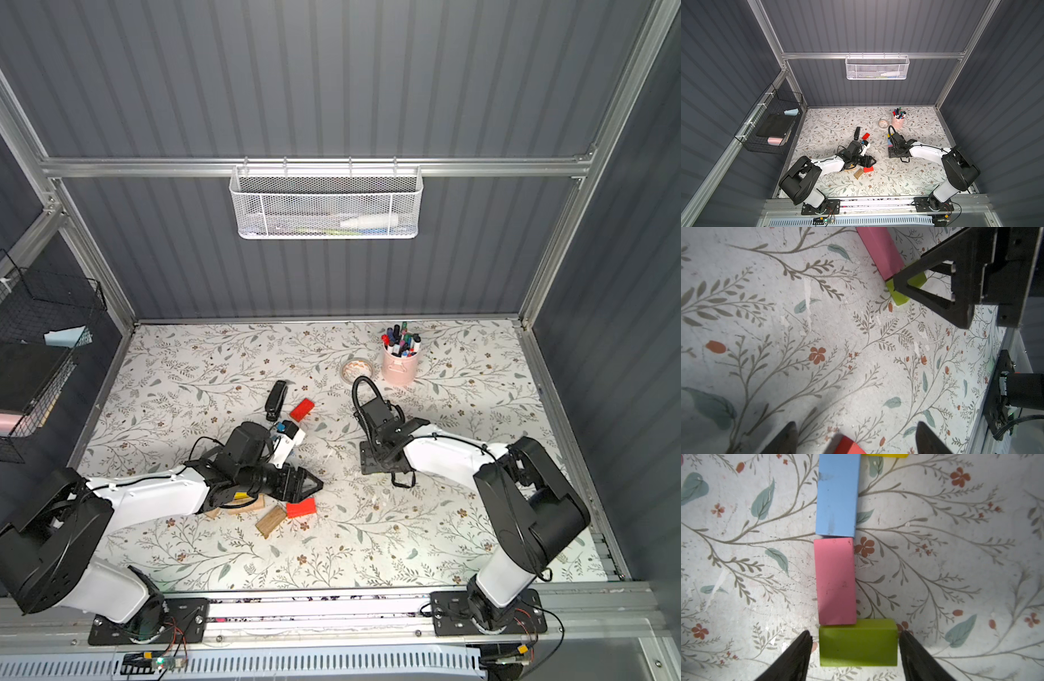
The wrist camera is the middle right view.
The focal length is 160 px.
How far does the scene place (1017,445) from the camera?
38.4 cm

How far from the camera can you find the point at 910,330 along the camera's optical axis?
0.206 meters

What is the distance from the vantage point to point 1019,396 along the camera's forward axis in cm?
32.3

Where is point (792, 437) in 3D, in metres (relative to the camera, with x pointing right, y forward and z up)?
(-0.038, 0.086, -0.049)

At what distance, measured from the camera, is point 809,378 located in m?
0.123

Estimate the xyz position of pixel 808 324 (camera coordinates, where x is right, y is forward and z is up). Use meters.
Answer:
(-0.044, 0.127, 0.012)

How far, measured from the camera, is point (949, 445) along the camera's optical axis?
22.3 cm

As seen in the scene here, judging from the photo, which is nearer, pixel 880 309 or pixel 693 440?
pixel 693 440

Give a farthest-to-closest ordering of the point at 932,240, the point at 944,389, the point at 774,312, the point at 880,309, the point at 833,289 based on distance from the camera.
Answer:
the point at 932,240 > the point at 944,389 > the point at 880,309 > the point at 833,289 > the point at 774,312

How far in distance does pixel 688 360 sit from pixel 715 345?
0.014 m

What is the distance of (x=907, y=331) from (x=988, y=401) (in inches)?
9.38

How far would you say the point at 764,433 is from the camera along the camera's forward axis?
0.331 feet

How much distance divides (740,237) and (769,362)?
8.3 cm

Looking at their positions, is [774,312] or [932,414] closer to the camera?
[774,312]

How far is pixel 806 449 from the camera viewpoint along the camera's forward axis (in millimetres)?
115

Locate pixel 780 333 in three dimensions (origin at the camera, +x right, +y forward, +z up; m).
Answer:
(-0.059, 0.114, 0.005)

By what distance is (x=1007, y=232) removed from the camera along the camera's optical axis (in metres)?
0.108

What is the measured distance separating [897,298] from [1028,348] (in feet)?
2.111

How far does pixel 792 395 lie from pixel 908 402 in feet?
0.422

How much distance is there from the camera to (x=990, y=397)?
317 mm

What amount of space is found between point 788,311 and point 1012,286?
6.04 inches

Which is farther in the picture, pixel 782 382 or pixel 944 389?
pixel 944 389

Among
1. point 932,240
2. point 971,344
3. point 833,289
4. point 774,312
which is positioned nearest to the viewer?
point 774,312
